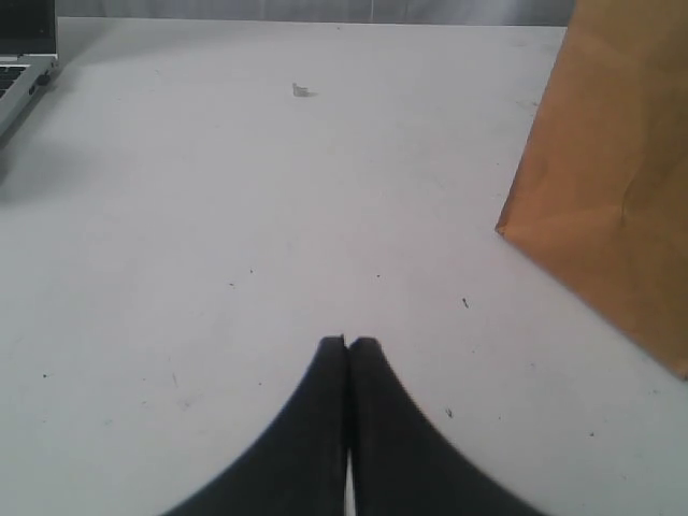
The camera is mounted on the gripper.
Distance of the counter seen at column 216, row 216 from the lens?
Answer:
14.2 inches.
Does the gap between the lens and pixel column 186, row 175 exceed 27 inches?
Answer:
Nope.
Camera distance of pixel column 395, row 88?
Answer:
21.0 inches.
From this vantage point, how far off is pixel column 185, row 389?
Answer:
10.0 inches.
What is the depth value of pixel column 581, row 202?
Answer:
11.4 inches.
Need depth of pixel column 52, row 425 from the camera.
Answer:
9.4 inches.
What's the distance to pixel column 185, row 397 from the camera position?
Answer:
9.9 inches.
